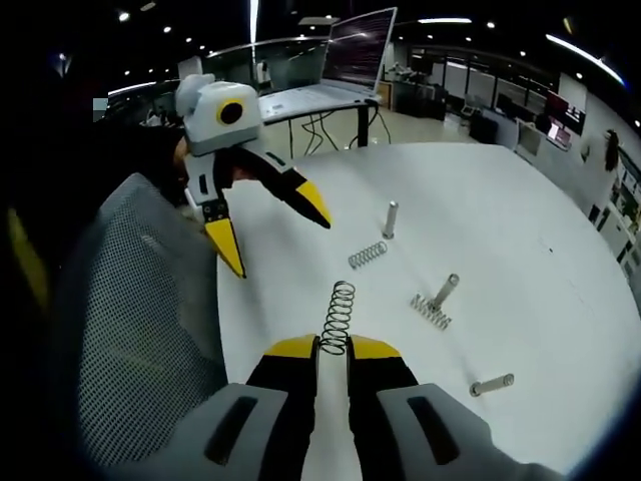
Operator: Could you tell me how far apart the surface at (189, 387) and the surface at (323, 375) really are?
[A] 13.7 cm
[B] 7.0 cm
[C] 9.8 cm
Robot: [A]
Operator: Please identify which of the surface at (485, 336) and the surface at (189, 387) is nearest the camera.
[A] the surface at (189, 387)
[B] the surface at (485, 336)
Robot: [A]
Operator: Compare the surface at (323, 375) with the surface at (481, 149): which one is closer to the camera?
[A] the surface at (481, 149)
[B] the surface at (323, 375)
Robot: [B]
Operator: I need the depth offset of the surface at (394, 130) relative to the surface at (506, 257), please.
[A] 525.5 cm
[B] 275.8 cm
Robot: [B]
